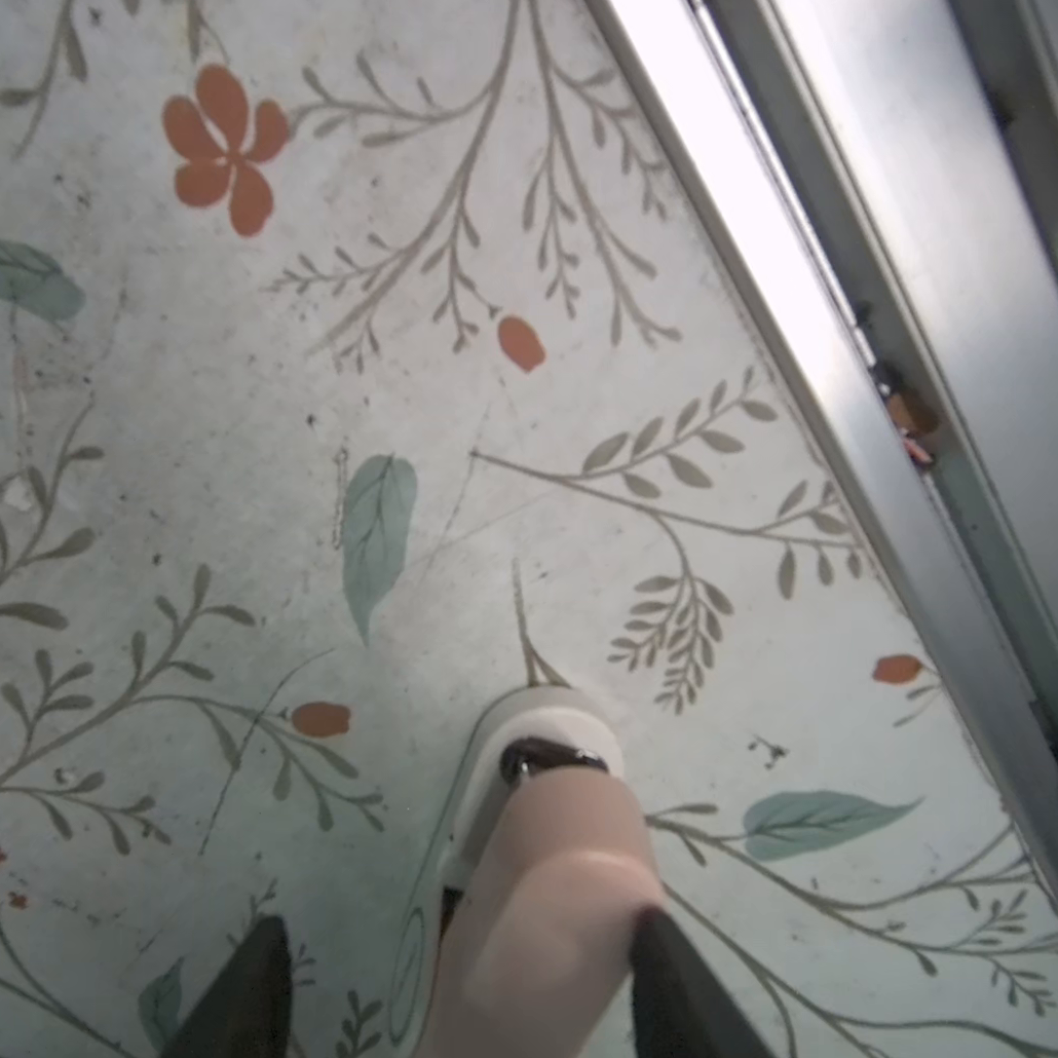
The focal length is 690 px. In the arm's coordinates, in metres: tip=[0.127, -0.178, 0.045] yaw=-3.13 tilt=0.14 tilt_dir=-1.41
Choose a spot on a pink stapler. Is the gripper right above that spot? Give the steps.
Pink stapler: pixel (536, 957)
Spot straight below the gripper: (453, 906)
Gap right in the image ≈ 0.012 m
Gap up in the image ≈ -0.001 m
Image right, in the arm's axes = (cos(yaw), sin(yaw)) = (cos(-3.13), sin(-3.13)) = (-1.000, -0.012)
Image up, in the arm's axes = (-sin(yaw), cos(yaw)) = (0.012, -1.000)
Move = gap right * image right + gap up * image up = 0.012 * (-1.000, -0.012) + (-0.001) * (0.012, -1.000) = (-0.012, 0.001) m
Goal = tip + move = (0.127, -0.178) + (-0.012, 0.001) = (0.115, -0.177) m
Length of the move = sqrt((-0.012)^2 + 0.001^2) = 0.012 m
Lined up (within 0.02 m)? 0.012 < 0.02, so yes
